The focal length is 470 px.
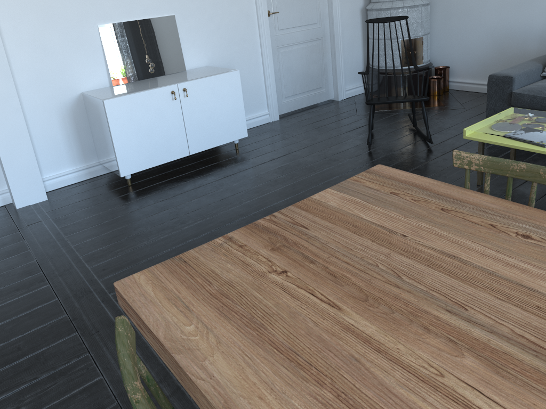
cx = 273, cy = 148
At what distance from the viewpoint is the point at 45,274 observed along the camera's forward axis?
2.63 m

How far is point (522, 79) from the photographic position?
3.94m

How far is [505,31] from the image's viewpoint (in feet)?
16.2

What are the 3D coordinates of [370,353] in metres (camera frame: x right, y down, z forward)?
(0.18, 0.38, 0.88)

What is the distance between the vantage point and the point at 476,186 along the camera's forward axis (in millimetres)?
3086

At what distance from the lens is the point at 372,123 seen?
156 inches

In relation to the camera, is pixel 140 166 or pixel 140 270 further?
pixel 140 166

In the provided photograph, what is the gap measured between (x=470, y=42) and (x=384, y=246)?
4722 millimetres

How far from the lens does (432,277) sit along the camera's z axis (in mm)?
1078

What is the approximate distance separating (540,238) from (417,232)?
295 mm

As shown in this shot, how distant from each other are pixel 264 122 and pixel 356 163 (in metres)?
1.60

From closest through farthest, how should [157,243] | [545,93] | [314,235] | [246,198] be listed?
[314,235] < [157,243] < [246,198] < [545,93]

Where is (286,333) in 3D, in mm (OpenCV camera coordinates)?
(28, 375, 950)

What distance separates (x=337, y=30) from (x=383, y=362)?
16.2ft

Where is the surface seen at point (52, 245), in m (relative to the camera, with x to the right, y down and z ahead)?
(-1.38, 0.61, 2.94)

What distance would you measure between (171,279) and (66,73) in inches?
122

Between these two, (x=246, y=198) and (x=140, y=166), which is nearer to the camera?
(x=246, y=198)

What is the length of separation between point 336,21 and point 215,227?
10.9 ft

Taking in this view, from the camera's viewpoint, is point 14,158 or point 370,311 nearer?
point 370,311

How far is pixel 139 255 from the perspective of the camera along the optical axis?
272 cm

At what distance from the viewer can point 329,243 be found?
4.16ft

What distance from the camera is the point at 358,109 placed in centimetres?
521

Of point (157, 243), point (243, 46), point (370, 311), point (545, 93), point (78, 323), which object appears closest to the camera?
point (370, 311)
